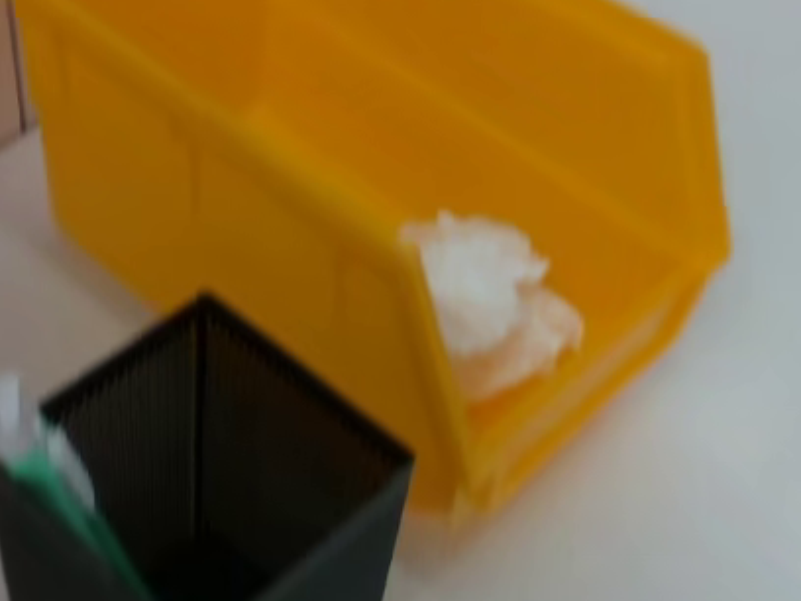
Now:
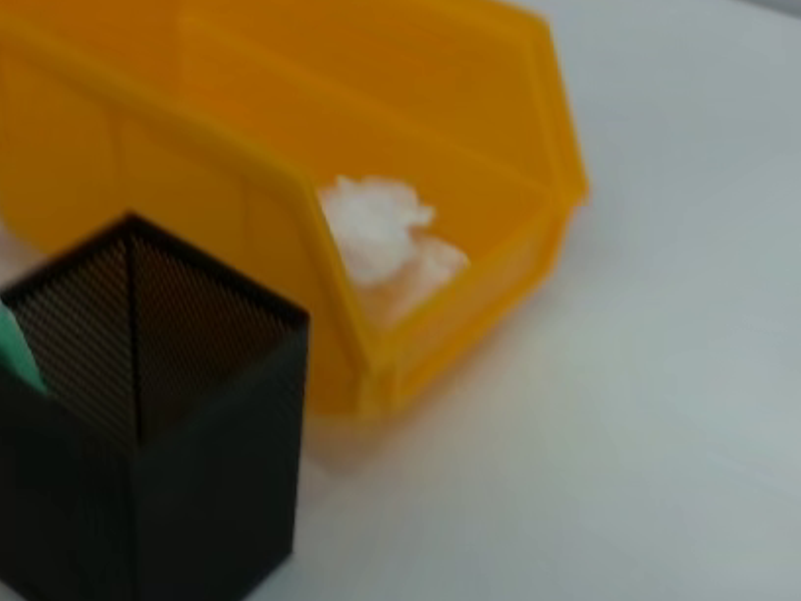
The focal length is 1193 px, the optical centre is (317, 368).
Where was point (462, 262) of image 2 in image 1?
[575, 325]
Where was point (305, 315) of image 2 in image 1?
[410, 454]
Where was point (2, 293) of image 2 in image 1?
[47, 406]
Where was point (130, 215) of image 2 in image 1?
[205, 296]
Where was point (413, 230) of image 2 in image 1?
[522, 287]
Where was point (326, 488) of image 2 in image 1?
[405, 589]
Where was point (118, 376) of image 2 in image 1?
[178, 463]
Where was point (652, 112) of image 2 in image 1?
[797, 125]
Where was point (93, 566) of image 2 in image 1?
out of view
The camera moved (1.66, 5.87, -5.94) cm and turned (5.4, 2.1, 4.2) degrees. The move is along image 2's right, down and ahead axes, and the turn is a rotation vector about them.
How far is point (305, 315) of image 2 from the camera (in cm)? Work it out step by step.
Same point in image 1: (410, 454)
Lens distortion: small
Corrected for the turn = (410, 454) rotated by (-5.4, -2.1, -4.2) degrees = (377, 562)
Shift in y = 562 − 315 = 247 px
Pixels from centre = 562 − 368 = 194 px
Depth = (focal length × move down − pixels from centre × move ahead) / shift = (1193 × 5.87 − 194 × (-5.94)) / 247 = (7002.91 − (-1152.36)) / 247 = 8155.27 / 247 = 33.0 cm
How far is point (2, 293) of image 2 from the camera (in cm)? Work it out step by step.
Same point in image 1: (47, 406)
Lens distortion: small
Corrected for the turn = (47, 406) rotated by (-5.4, -2.1, -4.2) degrees = (6, 542)
Shift in y = 542 − 293 = 249 px
Pixels from centre = 542 − 368 = 174 px
Depth = (focal length × move down − pixels from centre × move ahead) / shift = (1193 × 5.87 − 174 × (-5.94)) / 249 = (7002.91 − (-1033.56)) / 249 = 8036.47 / 249 = 32.3 cm
